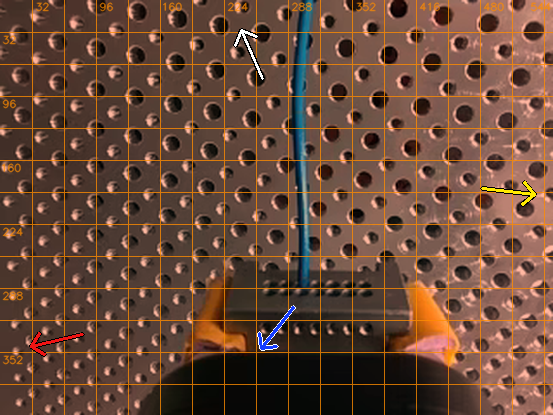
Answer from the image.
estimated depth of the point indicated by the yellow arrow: 24.7 centimeters
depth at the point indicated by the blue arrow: 11.9 centimeters
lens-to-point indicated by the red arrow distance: 33.3 centimeters
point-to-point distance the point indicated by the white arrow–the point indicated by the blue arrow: 17.4 centimeters
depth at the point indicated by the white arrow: 24.9 centimeters
